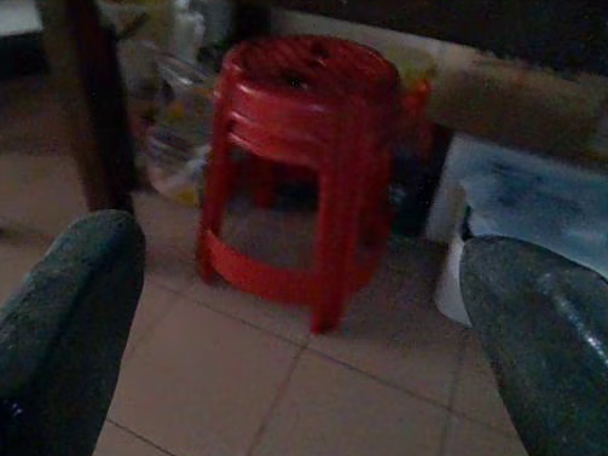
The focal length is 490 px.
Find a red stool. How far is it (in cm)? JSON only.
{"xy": [341, 126], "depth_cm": 72.0}
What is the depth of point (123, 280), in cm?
8.6
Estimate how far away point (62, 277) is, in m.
0.071
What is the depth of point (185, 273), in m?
1.043
